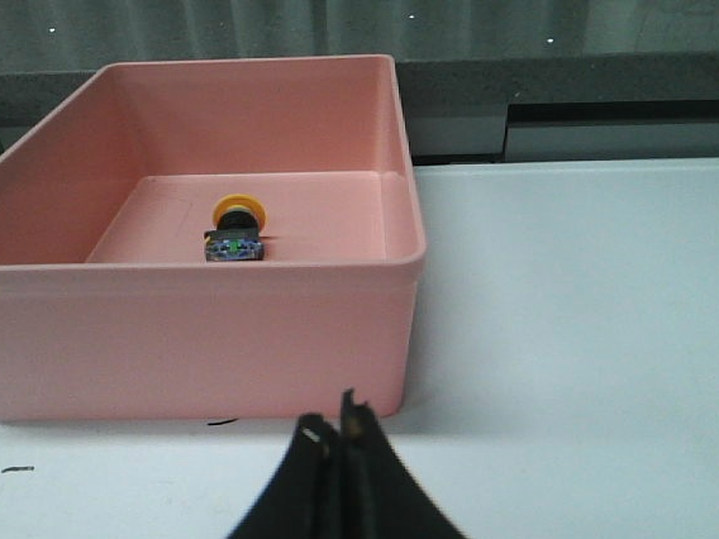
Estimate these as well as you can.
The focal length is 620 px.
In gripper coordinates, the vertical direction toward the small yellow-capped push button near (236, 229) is down.
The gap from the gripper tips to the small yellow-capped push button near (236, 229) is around 33 cm.
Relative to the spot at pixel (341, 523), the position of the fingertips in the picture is higher.
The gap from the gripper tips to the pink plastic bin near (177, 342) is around 18 cm.
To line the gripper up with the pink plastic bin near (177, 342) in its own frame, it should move 7 cm left and 5 cm down.
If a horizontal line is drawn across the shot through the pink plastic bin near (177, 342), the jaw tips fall below it.
